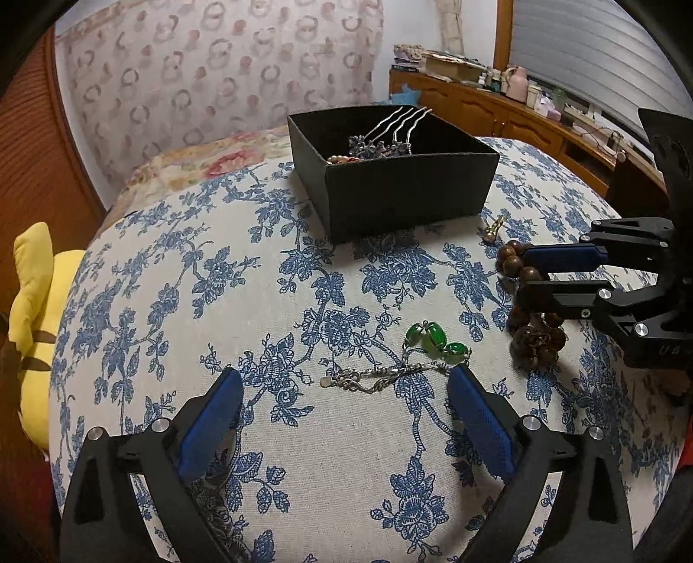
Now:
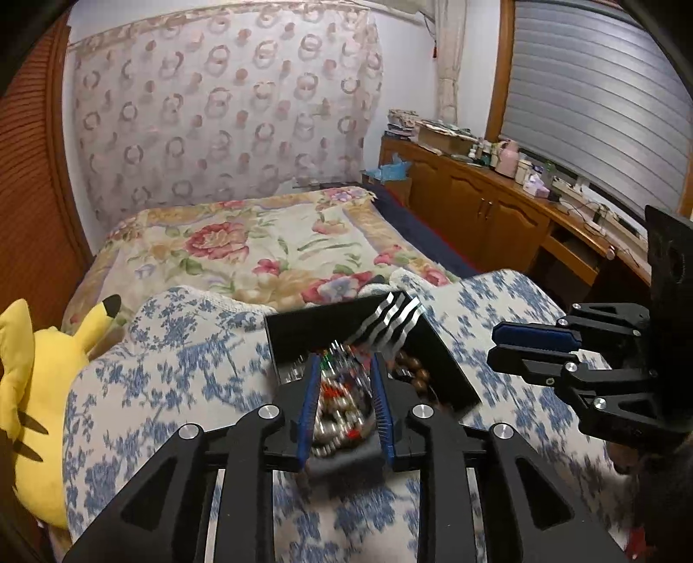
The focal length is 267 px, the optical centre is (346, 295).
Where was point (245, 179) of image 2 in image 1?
[256, 120]
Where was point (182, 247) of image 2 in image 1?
[199, 176]
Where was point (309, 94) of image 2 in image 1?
[310, 35]
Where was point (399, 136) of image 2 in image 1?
[407, 68]
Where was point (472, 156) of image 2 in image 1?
[482, 83]
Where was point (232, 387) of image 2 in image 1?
[255, 189]
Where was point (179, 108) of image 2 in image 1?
[181, 63]
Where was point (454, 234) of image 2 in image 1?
hidden
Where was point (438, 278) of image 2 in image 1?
hidden
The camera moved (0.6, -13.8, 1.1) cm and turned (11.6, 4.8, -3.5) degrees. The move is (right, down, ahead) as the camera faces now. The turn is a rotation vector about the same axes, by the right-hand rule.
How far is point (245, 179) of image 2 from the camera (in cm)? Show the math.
Same point in image 1: (256, 120)
Lens distortion: too large to triangulate
Depth ≈ 172.9 cm
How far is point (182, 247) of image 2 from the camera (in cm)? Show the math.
Same point in image 1: (199, 176)
Lens distortion: too large to triangulate
Depth ≈ 86.3 cm
